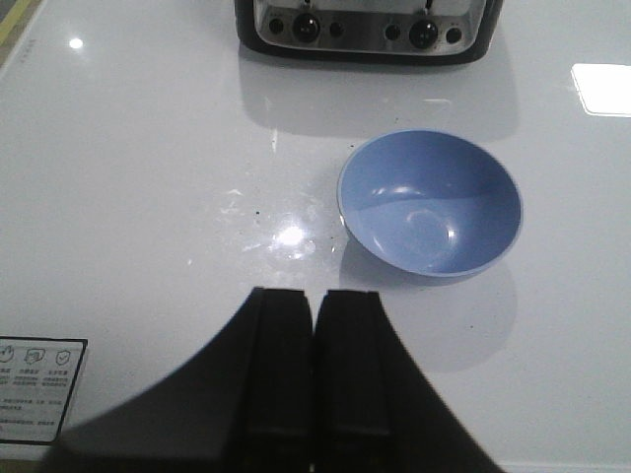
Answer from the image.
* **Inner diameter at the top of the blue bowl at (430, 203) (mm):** 125 mm
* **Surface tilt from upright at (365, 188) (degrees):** 29°
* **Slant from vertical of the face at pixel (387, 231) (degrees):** 84°
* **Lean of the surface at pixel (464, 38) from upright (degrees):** 17°
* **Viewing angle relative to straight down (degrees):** 32°
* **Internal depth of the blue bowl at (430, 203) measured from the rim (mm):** 50 mm
